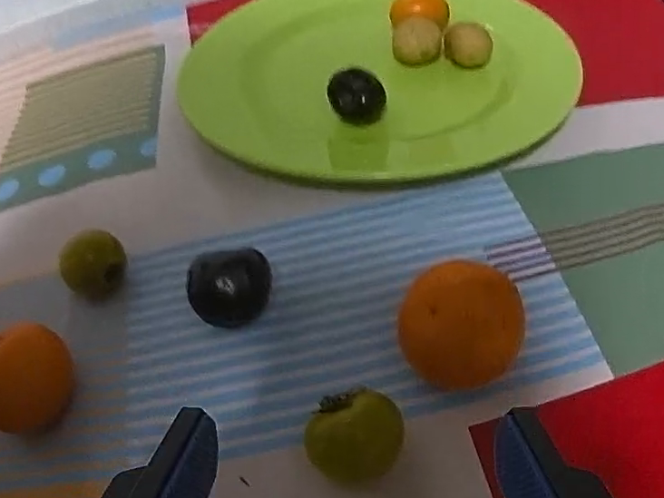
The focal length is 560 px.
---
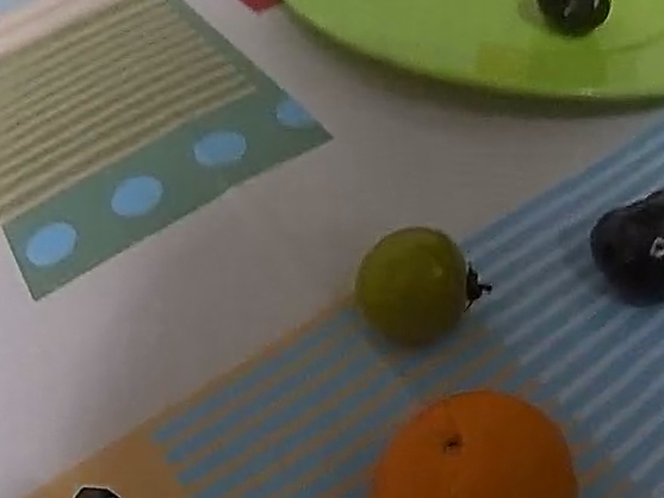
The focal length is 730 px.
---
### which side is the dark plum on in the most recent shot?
right

